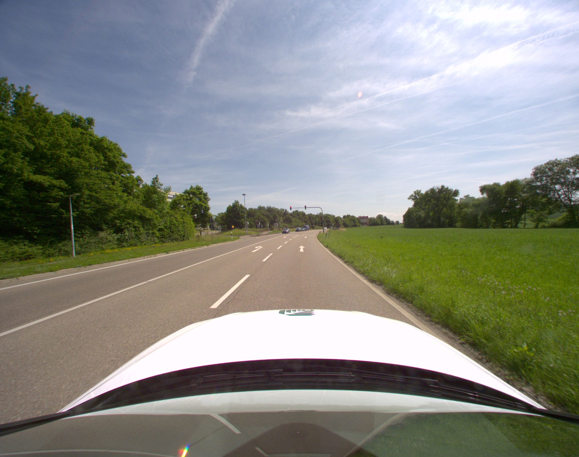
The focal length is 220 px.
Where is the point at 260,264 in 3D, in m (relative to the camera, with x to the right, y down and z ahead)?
(-1.44, 1.59, 9.44)

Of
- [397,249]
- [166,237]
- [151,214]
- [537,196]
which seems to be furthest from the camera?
[537,196]

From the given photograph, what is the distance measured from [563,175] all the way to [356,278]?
86.2 metres

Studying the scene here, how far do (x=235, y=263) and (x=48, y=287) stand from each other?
18.3 feet

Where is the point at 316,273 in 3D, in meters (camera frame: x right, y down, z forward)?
(0.78, 1.54, 7.31)

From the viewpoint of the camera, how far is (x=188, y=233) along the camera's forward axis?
30.6 metres

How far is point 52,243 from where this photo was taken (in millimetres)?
14677

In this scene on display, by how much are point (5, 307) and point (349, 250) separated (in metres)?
12.5

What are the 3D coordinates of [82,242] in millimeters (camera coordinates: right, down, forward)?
(-15732, 1130, 16146)

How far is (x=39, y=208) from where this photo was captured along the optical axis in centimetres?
1323

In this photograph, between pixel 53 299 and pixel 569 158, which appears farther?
pixel 569 158

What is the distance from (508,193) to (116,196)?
112604 mm

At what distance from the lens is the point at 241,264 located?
927 cm

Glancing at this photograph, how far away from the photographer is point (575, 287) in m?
4.23

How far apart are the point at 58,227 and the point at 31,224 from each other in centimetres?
153

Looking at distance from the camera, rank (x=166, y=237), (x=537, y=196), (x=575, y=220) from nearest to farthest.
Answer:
(x=166, y=237), (x=575, y=220), (x=537, y=196)

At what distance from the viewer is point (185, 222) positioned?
30.6 m

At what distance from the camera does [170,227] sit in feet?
89.1

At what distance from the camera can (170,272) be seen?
7.83 m

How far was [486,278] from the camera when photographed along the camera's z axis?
5482 mm

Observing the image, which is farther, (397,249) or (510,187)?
(510,187)

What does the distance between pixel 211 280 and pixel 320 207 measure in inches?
1695

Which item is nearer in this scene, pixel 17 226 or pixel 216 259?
pixel 216 259
